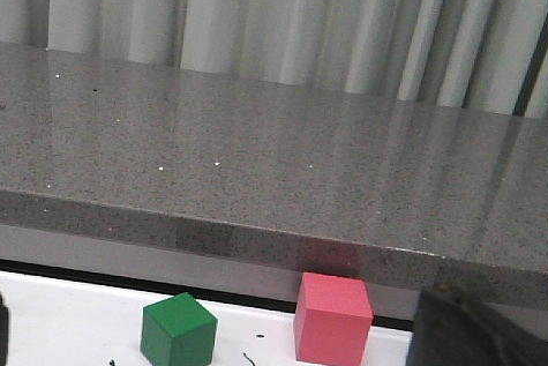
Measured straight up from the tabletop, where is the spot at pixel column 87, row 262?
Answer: 19 mm
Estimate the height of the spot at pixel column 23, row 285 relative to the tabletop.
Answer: 0 mm
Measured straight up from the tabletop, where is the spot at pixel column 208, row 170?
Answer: 93 mm
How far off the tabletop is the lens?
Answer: 362 mm
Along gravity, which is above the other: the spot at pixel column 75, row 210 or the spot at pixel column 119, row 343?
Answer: the spot at pixel column 75, row 210
